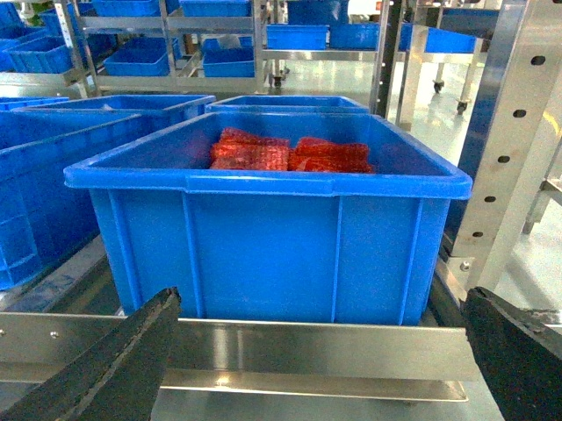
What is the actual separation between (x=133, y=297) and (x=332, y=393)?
0.754ft

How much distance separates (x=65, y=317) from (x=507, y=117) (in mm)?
490

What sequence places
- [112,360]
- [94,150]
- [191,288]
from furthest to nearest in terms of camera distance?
[94,150] → [191,288] → [112,360]

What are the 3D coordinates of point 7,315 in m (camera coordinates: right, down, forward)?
(-0.285, 0.100, 0.356)

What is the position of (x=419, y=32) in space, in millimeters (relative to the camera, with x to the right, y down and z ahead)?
(329, -461, 869)

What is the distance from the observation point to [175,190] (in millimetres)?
298

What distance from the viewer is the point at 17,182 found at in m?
0.41

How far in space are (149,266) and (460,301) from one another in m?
0.32

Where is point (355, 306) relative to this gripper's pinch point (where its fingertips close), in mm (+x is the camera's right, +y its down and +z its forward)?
(57, 64, 240)

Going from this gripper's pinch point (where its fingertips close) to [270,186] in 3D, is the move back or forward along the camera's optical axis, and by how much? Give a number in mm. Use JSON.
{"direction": "forward", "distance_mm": 177}

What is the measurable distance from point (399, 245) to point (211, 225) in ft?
0.55

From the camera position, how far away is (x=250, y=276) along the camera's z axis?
1.093 feet

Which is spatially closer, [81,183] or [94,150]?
[81,183]

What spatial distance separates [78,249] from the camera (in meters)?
0.52

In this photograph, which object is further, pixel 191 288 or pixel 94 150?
pixel 94 150

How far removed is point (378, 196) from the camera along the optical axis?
29.0 cm

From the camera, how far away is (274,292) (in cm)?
34.0

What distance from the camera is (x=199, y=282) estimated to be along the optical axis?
1.111 ft

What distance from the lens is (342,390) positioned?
371 millimetres

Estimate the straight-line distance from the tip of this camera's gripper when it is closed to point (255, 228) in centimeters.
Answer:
21.2

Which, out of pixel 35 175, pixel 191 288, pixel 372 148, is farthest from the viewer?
pixel 372 148

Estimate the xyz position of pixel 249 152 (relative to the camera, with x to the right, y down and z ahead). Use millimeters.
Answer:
(-70, -123, 659)

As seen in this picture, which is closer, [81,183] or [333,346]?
[81,183]

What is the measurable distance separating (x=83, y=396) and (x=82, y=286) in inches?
16.24

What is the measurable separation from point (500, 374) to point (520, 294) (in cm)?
98.4

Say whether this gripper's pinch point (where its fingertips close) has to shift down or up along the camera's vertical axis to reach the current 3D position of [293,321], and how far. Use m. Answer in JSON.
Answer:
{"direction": "down", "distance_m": 0.082}

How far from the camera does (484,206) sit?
0.40m
